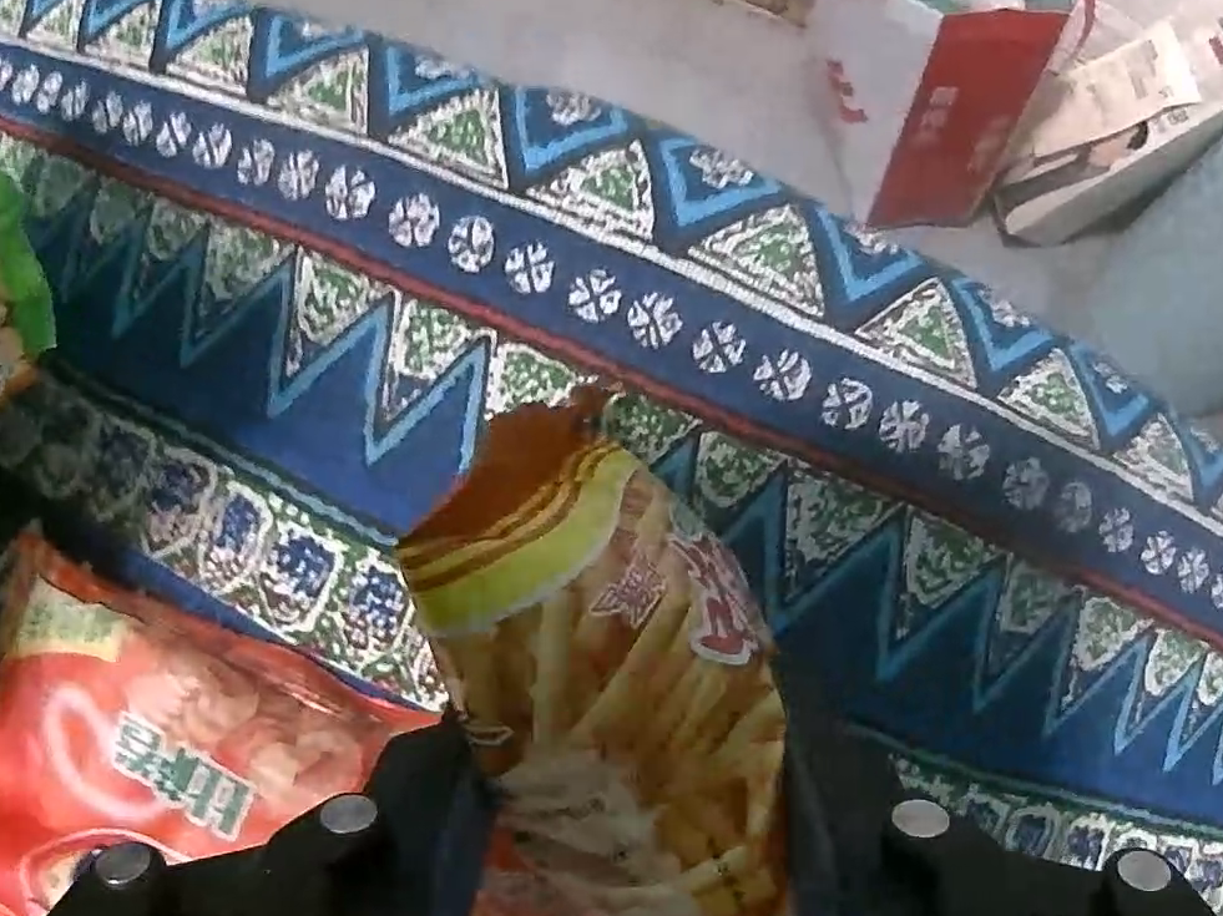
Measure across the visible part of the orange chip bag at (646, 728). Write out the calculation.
Real size ≈ 3.8 cm
Edges: (498, 789), (772, 678)
Apparent size = √((772 − 498)² + (789 − 678)²) = 296 px
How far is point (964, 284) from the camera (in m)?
0.158
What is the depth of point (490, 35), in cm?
61.1
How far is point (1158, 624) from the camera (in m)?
0.151
